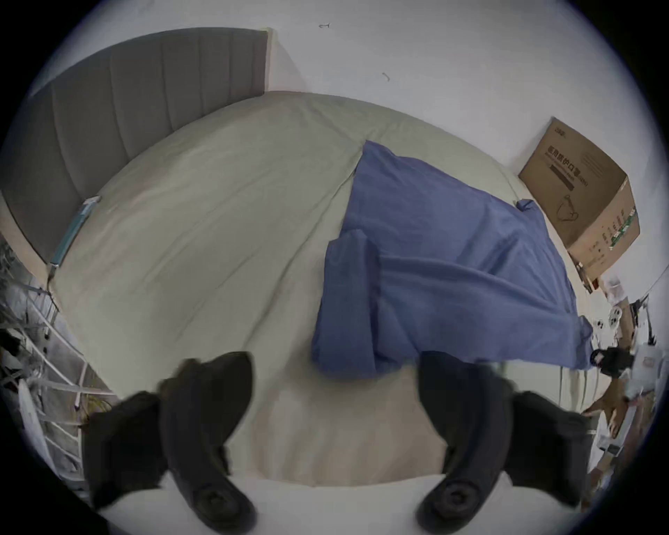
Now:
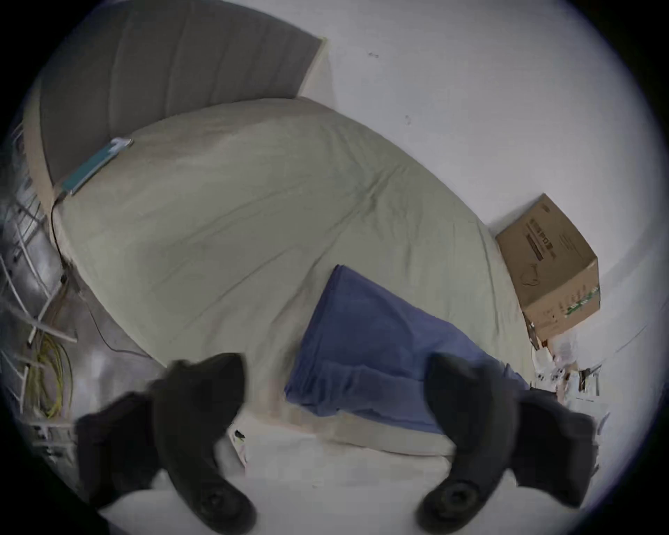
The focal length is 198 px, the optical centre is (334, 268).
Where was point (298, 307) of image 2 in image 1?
[279, 325]
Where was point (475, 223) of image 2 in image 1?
[493, 164]
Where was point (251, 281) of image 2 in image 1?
[216, 305]
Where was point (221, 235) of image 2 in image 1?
[180, 259]
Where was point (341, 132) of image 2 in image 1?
[316, 108]
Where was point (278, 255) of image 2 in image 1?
[247, 262]
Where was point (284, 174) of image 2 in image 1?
[250, 167]
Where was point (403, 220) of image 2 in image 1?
[410, 176]
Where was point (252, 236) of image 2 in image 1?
[214, 248]
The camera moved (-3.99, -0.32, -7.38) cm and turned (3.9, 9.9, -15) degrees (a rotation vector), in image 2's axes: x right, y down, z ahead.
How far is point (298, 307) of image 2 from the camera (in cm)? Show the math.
Same point in image 1: (279, 325)
Lens distortion: small
Corrected for the turn = (279, 325) rotated by (-3.9, -9.9, 15) degrees = (222, 322)
Disparity in x = 222 − 298 = -76 px
Pixels from centre = 222 − 334 = -112 px
Depth = (focal length × move right − pixels from centre × move ahead) / disparity = (198 × (-3.99) − (-112) × (-7.38)) / (-76) = (-790.02 − 826.56) / (-76) = -1616.58 / (-76) = 21.3 cm
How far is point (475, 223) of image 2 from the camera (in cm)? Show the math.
Same point in image 1: (493, 164)
Lens distortion: too large to triangulate
Depth ≈ 86.3 cm
